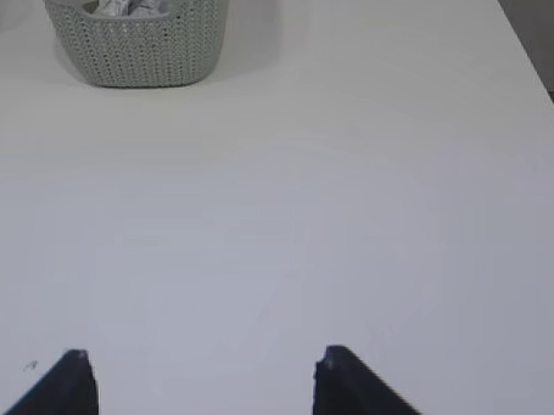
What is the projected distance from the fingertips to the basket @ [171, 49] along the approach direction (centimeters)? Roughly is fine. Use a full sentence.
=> In the pointing direction, the distance still to close between the jaws and the basket @ [171, 49] is 41 cm.
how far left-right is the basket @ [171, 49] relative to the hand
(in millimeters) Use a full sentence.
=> The left/right displacement of the basket @ [171, 49] relative to the tool tip is 17 mm left.
